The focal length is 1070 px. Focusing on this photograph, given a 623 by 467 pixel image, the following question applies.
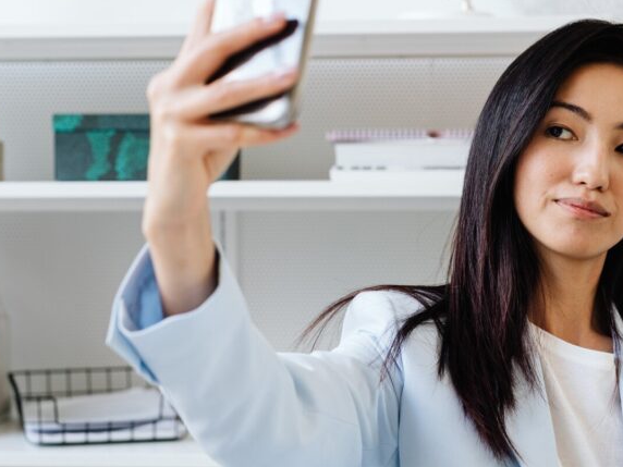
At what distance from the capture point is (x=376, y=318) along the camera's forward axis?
1.12 meters

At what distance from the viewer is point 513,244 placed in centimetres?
118

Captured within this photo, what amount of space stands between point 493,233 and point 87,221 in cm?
113

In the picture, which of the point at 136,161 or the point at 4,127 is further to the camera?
the point at 4,127

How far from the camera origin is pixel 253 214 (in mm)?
2068

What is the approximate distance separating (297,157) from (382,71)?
23 cm

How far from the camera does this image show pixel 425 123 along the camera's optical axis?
204 centimetres

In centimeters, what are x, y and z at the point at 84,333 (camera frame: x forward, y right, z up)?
(211, -44, -20)

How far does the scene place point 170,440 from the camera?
186 centimetres

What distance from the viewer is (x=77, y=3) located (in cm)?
208

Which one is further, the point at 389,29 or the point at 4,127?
the point at 4,127

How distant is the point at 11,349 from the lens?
2.12 meters

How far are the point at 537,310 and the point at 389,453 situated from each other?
26cm

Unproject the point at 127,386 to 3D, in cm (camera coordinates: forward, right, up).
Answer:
(209, -36, -30)

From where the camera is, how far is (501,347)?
1.12 meters

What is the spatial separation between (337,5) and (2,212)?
2.52 feet

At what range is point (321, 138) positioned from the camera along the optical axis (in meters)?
2.06

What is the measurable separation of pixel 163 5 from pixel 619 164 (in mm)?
1154

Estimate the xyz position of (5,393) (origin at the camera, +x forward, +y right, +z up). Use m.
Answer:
(2.07, -0.58, -0.30)

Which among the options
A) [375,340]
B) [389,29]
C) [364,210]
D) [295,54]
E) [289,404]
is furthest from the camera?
[364,210]

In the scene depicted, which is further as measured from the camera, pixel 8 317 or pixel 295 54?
pixel 8 317

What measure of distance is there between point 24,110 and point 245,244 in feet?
1.67

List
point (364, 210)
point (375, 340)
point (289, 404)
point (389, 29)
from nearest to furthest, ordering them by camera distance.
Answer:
1. point (289, 404)
2. point (375, 340)
3. point (389, 29)
4. point (364, 210)
